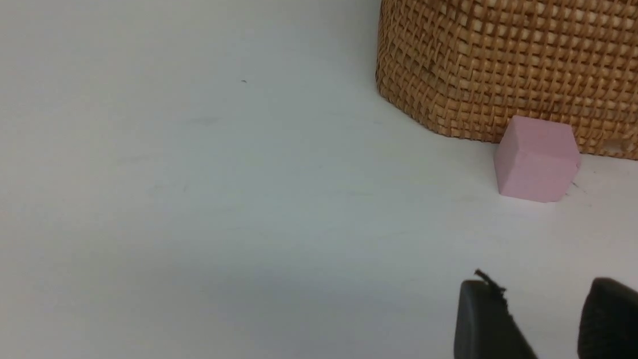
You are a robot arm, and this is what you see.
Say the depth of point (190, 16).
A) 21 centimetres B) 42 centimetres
B

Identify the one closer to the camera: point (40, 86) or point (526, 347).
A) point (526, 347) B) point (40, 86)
A

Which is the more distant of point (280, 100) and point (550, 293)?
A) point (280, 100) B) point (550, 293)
A

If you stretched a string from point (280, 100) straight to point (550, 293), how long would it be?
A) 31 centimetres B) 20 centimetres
B

